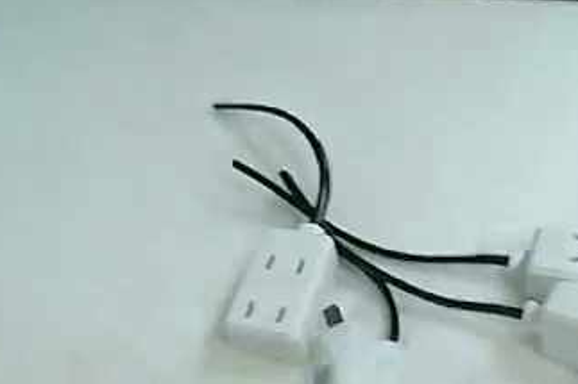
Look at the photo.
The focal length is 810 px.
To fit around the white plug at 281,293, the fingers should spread 0.034 m.
